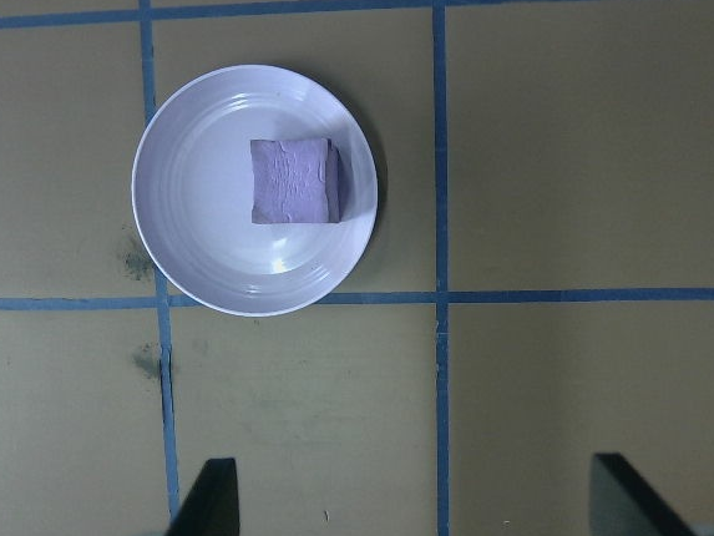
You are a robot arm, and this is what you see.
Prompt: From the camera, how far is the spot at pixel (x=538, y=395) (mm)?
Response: 481 mm.

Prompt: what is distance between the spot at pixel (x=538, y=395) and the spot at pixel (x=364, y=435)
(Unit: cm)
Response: 15.2 cm.

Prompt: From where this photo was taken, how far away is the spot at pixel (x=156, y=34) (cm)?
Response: 47.2 cm.

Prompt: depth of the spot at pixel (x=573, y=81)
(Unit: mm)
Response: 447 mm.

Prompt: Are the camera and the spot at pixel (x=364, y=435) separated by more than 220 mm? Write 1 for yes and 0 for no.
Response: 1

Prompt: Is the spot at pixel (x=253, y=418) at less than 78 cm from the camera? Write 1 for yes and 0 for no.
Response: 1

